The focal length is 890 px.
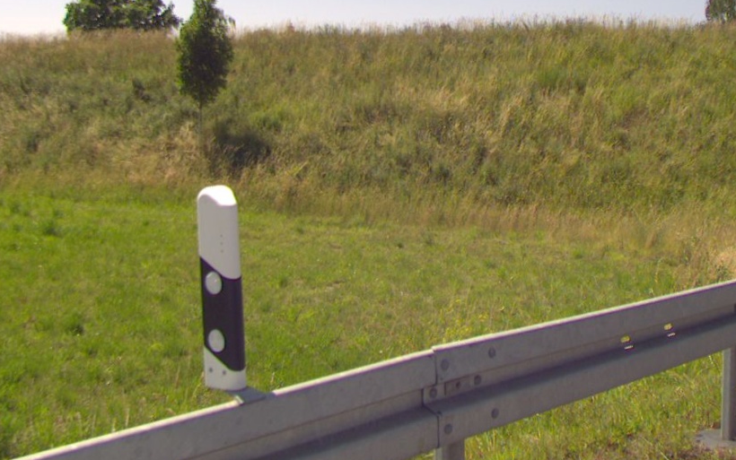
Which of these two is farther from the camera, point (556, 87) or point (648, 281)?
point (556, 87)

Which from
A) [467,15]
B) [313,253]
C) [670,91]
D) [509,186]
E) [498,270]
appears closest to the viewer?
[498,270]

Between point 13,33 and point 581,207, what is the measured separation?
29.3 meters

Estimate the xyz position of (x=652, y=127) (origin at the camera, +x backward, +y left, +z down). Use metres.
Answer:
(-29.65, -9.66, -3.30)

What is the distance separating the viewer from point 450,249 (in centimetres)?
2291

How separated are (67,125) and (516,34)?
18.2 metres

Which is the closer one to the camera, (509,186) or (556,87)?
(509,186)

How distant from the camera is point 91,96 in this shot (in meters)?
36.9

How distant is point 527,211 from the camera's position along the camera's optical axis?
2671 cm

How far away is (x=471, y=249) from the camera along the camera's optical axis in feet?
74.8

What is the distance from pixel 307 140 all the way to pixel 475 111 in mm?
6054

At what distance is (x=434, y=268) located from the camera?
19287 millimetres

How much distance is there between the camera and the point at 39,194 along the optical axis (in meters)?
31.3

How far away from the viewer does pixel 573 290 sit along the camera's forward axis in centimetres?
1746

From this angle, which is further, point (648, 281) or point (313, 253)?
point (313, 253)

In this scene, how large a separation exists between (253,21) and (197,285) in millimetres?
24305

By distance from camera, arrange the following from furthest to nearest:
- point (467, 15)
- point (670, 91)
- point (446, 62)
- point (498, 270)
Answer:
1. point (467, 15)
2. point (446, 62)
3. point (670, 91)
4. point (498, 270)

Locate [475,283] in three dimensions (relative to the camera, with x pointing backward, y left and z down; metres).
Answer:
(-18.00, -2.15, 1.03)

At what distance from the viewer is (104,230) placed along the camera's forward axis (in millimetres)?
23593

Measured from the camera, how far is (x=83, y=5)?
5635 cm

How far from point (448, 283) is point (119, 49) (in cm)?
2679

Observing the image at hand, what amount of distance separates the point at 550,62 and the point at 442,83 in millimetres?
4173

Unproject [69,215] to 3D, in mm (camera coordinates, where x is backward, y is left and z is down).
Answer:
(-27007, 8882, -448)
